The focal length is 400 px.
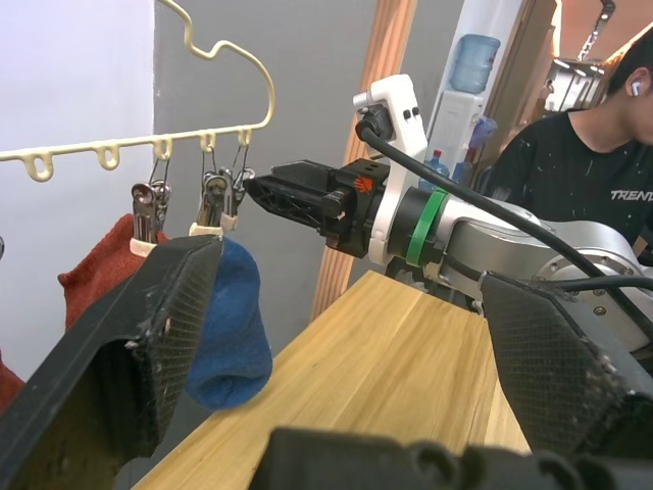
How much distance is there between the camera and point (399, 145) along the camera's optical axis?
0.234 metres

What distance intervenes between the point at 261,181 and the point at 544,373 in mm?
231

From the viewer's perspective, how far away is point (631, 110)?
2.764ft

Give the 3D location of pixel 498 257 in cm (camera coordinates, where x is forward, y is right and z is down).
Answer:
(23.9, 10.3, 0.7)

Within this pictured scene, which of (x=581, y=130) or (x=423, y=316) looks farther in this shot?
(x=581, y=130)

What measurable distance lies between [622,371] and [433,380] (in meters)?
0.468

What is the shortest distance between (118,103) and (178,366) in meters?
0.851

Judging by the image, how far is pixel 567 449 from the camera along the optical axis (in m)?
0.069

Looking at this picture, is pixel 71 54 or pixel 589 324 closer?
pixel 589 324

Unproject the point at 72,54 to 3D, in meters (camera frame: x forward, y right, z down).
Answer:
(0.679, -0.429, -0.327)

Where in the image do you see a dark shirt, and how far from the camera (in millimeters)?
(572, 164), 910 millimeters

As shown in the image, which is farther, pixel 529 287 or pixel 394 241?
pixel 394 241

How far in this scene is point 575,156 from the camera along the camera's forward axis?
907 millimetres

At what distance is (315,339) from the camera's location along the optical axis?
54.6 centimetres

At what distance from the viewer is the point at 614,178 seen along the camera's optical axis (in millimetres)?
903

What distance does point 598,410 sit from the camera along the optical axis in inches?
2.50

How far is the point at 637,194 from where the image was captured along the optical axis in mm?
908

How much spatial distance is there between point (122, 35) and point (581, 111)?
0.972 meters
